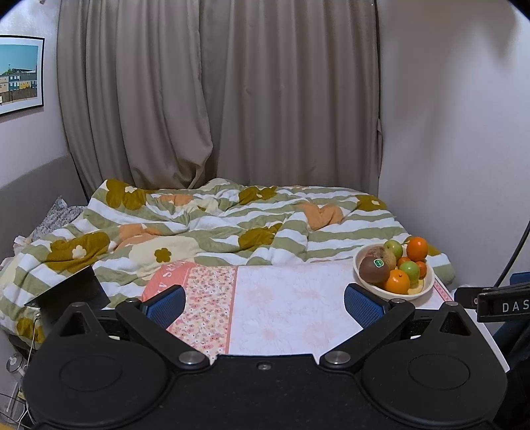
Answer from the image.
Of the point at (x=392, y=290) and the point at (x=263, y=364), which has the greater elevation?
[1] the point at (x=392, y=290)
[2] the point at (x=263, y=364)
[2]
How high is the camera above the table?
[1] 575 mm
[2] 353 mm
[2]
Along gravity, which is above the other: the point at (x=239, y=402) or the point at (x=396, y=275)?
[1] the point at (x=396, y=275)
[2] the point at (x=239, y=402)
[2]
